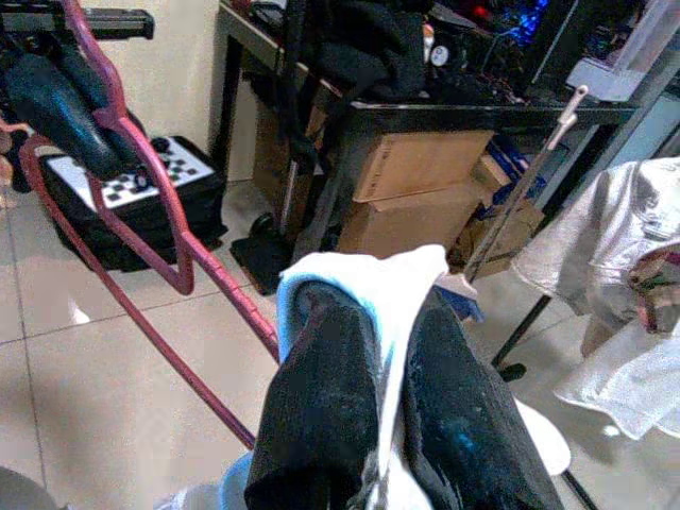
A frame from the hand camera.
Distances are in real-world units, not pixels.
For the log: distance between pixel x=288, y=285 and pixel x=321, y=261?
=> 1.1cm.
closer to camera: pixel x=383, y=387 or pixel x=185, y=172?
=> Pixel x=383, y=387.
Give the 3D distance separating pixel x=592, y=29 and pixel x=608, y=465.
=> 112.0cm.
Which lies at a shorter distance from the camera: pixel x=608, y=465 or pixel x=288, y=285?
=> Pixel x=288, y=285.
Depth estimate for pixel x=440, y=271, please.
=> 9.0cm.
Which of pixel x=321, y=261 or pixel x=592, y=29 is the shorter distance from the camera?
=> Pixel x=321, y=261.
